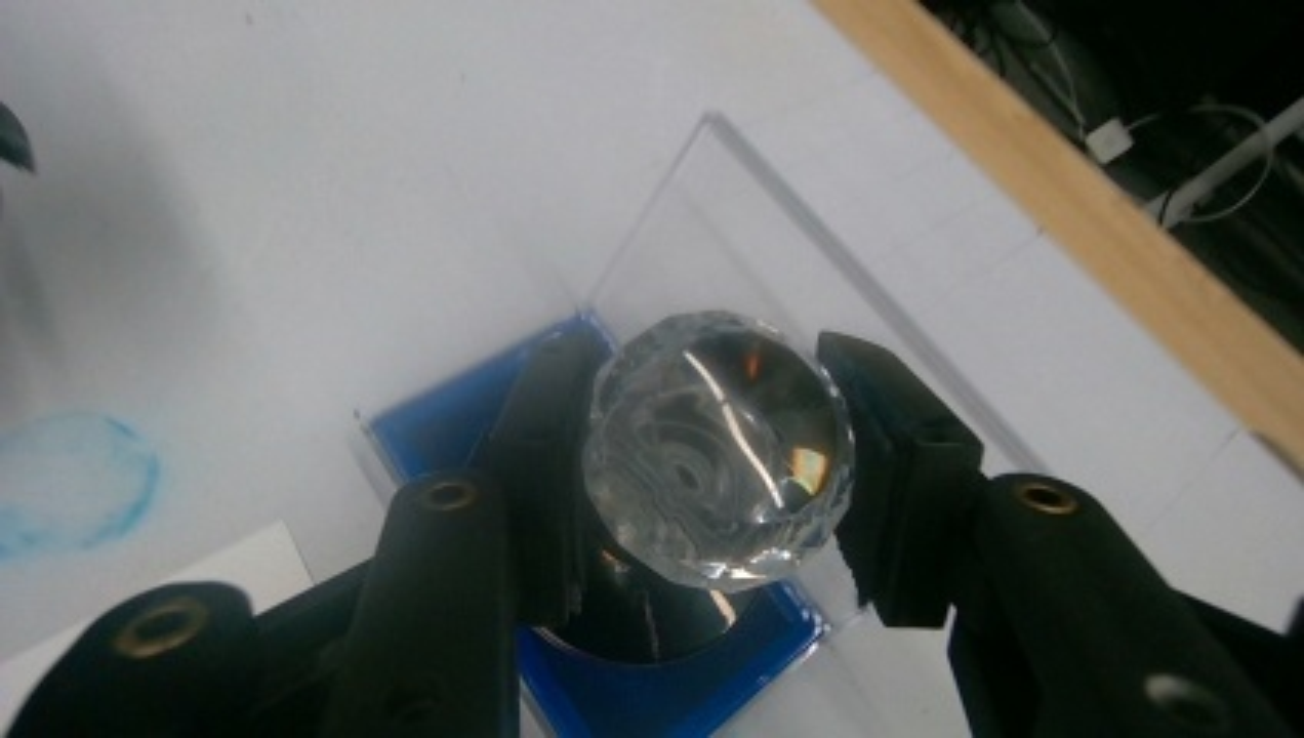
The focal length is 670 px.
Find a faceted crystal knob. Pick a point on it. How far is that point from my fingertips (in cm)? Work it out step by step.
Where the fingertips would meet: pixel (703, 407), depth ≈ 11.2 cm
Faceted crystal knob: pixel (736, 490), depth ≈ 8.3 cm
Forward = object depth - fingertip depth = 8.3 - 11.2 = -2.9 cm
Right of the fingertips ≈ 0.2 cm
Down from the fingertips ≈ 0.9 cm
Total distance = sqrt(forward^2 + right^2 + down^2) = sqrt((-2.9)^2 + 0.2^2 + 0.9^2) = 3.0 cm
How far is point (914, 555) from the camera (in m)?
0.079
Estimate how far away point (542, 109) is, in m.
0.300
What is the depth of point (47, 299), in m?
0.221
